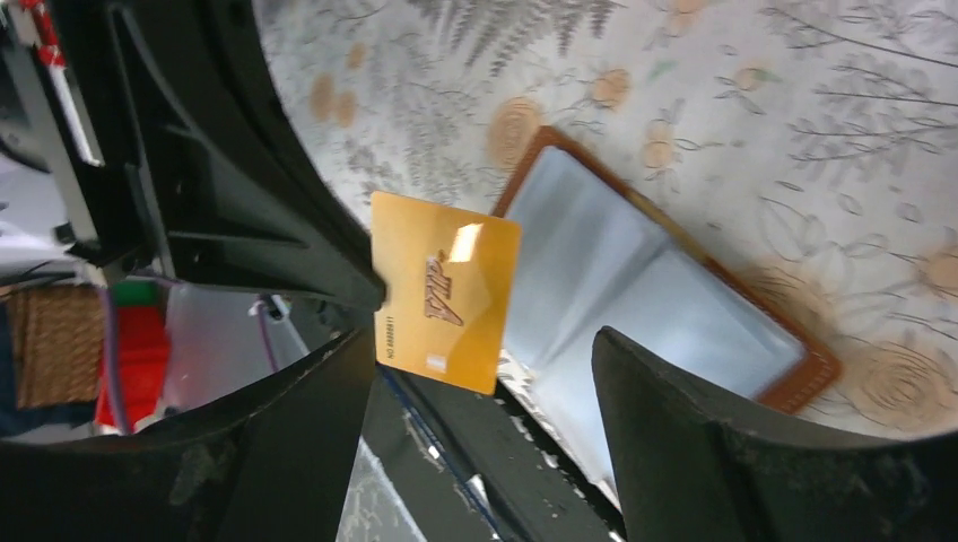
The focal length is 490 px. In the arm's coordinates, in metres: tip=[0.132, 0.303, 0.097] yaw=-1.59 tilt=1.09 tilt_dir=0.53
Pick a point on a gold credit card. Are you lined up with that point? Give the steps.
Gold credit card: at (446, 291)
Going straight down, the gripper lands at: (630, 315)
Offset right in the picture ≈ -0.034 m
Offset up in the picture ≈ 0.012 m
Picture right, in the arm's axes = (cos(yaw), sin(yaw)) = (cos(-1.59), sin(-1.59)) = (-0.019, -1.000)
Picture up, in the arm's axes = (-sin(yaw), cos(yaw)) = (1.000, -0.019)
Move = offset right × picture right + offset up × picture up = -0.034 × (-0.019, -1.000) + 0.012 × (1.000, -0.019) = (0.013, 0.034) m
Target = tip + move = (0.132, 0.303) + (0.013, 0.034) = (0.145, 0.337) m
Distance to move = √(0.013² + 0.034²) = 0.036 m
Lined up (within 0.02 m)? 0.036 ≥ 0.02, so no
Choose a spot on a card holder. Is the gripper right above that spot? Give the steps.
Card holder: at (644, 271)
Going straight down, the gripper lands at: (630, 315)
Offset right in the picture ≈ 0.011 m
Offset up in the picture ≈ 0.019 m
Picture right, in the arm's axes = (cos(yaw), sin(yaw)) = (cos(-1.59), sin(-1.59)) = (-0.019, -1.000)
Picture up, in the arm's axes = (-sin(yaw), cos(yaw)) = (1.000, -0.019)
Move = offset right × picture right + offset up × picture up = 0.011 × (-0.019, -1.000) + 0.019 × (1.000, -0.019) = (0.019, -0.011) m
Target = tip + move = (0.132, 0.303) + (0.019, -0.011) = (0.151, 0.292) m
Distance to move = √(0.019² + (-0.011)²) = 0.022 m
Lined up (within 0.02 m)? 0.022 ≥ 0.02, so no
